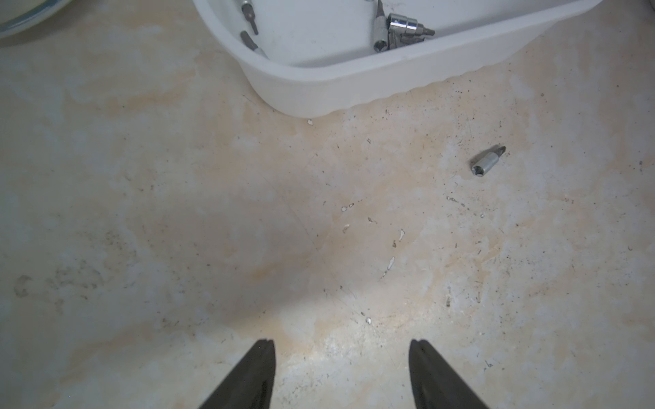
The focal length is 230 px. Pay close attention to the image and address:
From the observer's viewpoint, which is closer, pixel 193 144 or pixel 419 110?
pixel 193 144

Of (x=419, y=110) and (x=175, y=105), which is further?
(x=419, y=110)

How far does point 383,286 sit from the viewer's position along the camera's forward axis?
6.58 inches

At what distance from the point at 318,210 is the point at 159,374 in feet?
0.462

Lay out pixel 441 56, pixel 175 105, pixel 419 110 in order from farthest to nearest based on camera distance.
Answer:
1. pixel 419 110
2. pixel 175 105
3. pixel 441 56

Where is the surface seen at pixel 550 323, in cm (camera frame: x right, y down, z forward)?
(17.8, 8.5, 18.6)

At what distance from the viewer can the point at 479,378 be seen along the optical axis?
175mm

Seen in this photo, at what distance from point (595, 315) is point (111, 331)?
36.4cm

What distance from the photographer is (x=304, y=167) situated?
0.162 metres

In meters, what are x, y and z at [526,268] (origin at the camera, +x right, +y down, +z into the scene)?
(0.156, 0.042, 0.184)

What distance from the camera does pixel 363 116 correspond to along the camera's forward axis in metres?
0.170

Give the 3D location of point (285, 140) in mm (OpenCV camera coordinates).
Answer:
(-34, -47, 161)

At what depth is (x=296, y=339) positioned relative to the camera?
0.515 ft

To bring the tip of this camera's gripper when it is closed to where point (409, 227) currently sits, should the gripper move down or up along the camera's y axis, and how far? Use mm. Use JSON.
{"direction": "up", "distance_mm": 40}

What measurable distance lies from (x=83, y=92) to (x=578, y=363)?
0.409 meters

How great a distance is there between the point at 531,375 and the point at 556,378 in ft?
0.081

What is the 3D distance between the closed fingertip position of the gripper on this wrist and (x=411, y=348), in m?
0.031

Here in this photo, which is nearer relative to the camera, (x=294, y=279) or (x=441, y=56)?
(x=441, y=56)

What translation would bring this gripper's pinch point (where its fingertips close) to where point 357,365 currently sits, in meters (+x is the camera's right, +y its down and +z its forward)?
(0.017, 0.051, 0.067)

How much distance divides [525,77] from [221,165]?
0.820 ft

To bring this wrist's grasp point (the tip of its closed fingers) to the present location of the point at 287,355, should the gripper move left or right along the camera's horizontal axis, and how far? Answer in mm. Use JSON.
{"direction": "left", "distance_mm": 31}

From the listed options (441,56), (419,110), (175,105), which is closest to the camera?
(441,56)

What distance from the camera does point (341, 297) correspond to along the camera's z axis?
162 mm

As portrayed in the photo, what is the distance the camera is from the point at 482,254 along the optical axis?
0.587 feet

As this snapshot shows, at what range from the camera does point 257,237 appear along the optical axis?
15.6 cm

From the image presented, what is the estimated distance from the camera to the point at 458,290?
175mm

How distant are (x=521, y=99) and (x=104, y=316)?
1.101ft
